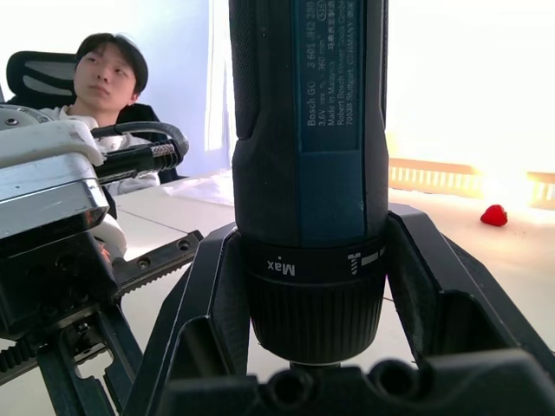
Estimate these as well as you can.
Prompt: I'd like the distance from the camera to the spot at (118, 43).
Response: 38.0in

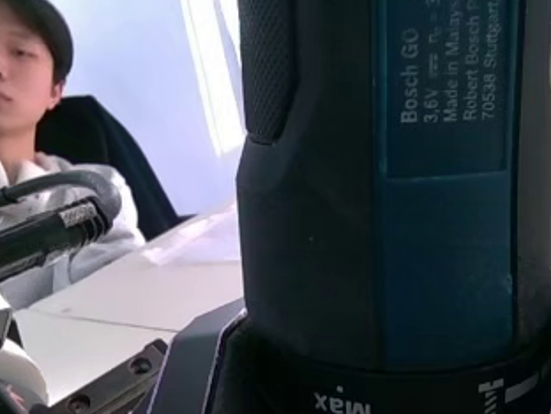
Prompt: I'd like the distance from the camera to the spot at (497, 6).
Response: 2.5in

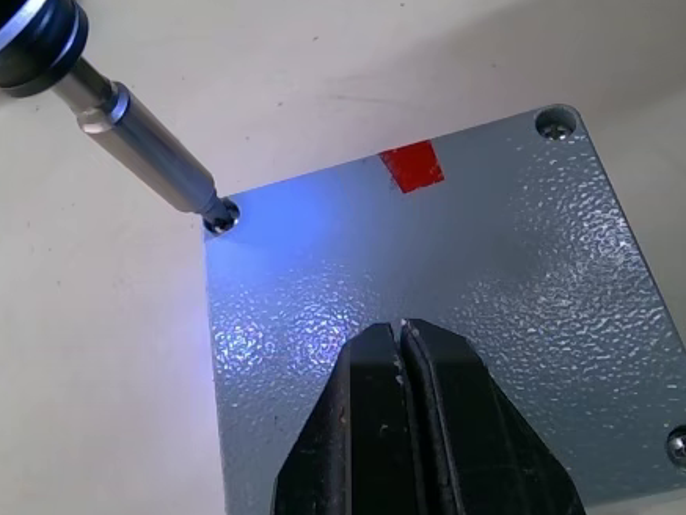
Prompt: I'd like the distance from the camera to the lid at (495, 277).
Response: 4.2in

